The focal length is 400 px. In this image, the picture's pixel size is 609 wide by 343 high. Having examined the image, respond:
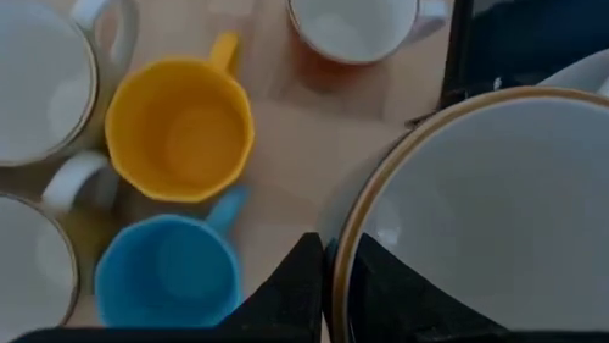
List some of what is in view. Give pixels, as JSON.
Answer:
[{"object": "blue mug", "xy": [165, 274]}]

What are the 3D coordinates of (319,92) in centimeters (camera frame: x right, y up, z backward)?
(1.5, 7.8, -39.5)

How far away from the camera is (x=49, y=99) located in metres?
0.213

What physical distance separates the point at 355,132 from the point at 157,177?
0.563ft

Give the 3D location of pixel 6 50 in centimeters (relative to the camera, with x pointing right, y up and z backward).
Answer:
(-16.1, 6.5, -21.2)

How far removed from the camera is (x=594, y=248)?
124 mm

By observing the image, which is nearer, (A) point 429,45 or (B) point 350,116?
(B) point 350,116

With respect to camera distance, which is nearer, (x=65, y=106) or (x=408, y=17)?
(x=65, y=106)

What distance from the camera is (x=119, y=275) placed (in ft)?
0.799

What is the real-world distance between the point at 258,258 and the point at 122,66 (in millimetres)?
184

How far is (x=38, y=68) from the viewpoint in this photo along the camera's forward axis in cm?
21.3

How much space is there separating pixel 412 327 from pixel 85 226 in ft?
0.754

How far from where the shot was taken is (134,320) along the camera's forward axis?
0.244 metres

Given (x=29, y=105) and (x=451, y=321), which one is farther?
(x=29, y=105)

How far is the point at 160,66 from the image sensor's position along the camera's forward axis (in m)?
0.242

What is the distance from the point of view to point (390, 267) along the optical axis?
8.2cm

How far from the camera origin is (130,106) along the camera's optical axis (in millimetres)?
247

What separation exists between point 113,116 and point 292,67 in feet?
0.670
